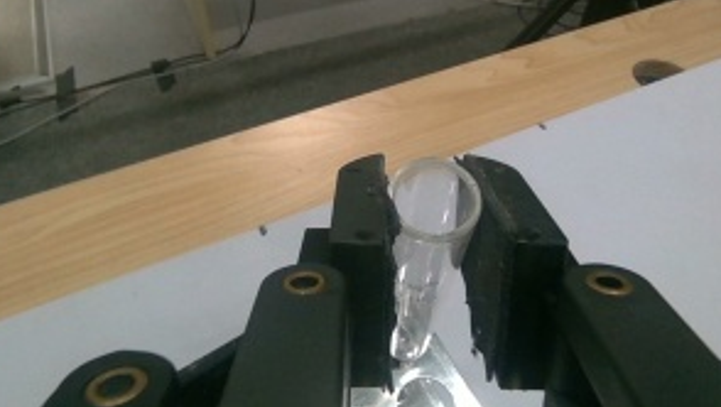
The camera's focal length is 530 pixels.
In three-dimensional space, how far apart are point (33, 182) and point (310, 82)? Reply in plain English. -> It's about 28.1in.
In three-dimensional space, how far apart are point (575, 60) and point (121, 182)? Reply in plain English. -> It's about 14.5in.
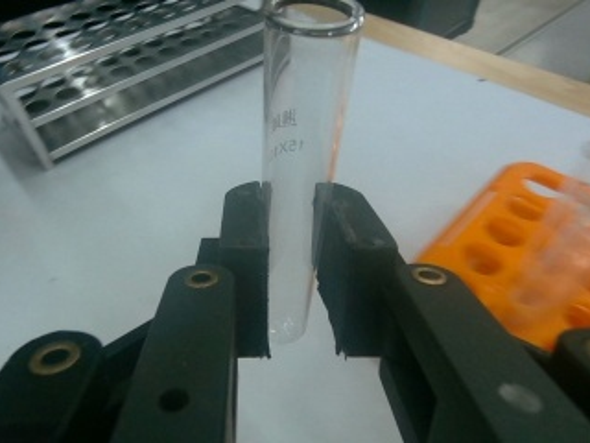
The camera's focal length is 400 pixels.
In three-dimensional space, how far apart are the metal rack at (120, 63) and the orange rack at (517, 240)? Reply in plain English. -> It's about 11.8in.
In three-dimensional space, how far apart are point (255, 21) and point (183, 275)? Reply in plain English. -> It's about 14.1in.
